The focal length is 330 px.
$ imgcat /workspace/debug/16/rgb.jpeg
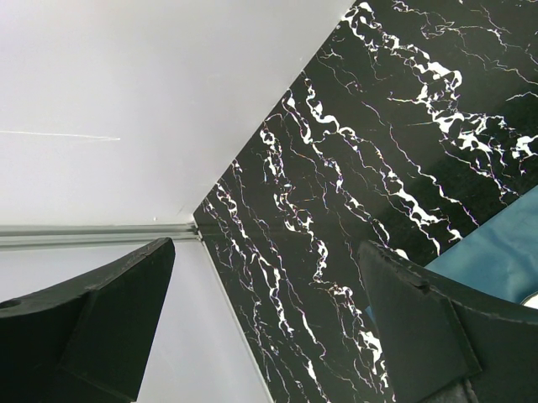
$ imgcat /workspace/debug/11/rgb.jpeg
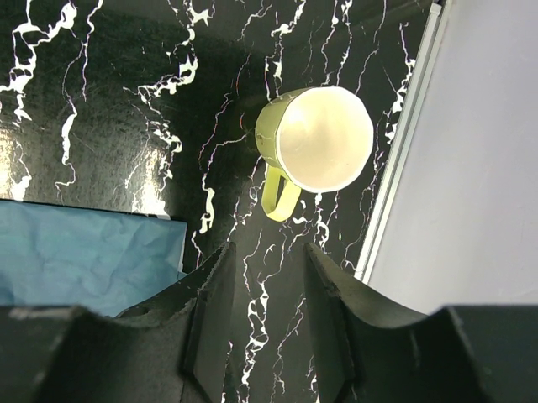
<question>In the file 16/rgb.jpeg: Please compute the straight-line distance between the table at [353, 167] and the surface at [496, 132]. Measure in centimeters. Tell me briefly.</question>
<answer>Approximately 17.9 centimetres.</answer>
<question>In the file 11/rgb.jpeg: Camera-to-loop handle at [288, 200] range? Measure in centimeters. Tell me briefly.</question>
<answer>Roughly 27.9 centimetres from the viewpoint.</answer>
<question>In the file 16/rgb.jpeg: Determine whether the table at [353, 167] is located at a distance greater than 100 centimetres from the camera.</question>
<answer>No.</answer>
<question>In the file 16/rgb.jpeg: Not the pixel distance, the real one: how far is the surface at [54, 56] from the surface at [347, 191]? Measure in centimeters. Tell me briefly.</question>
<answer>About 40.2 centimetres apart.</answer>
